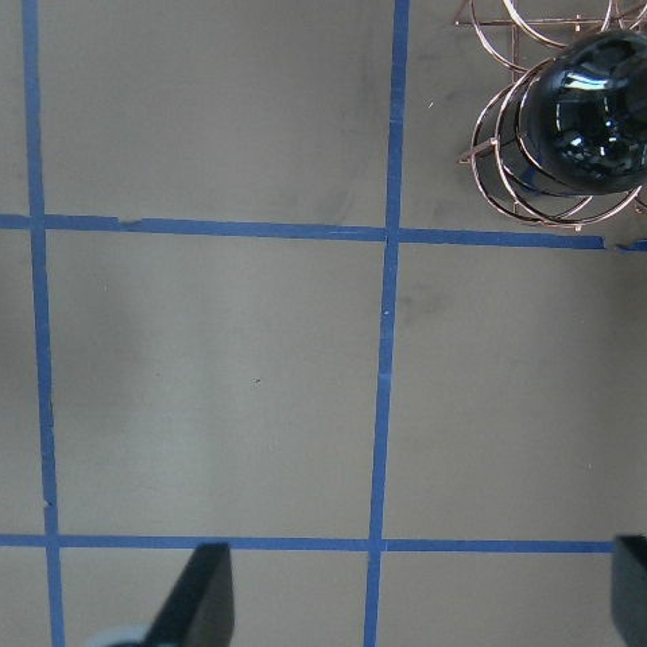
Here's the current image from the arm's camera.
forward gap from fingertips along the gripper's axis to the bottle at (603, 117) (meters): 0.11
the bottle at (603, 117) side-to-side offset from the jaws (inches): right: 3
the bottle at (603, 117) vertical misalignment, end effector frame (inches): up: 5
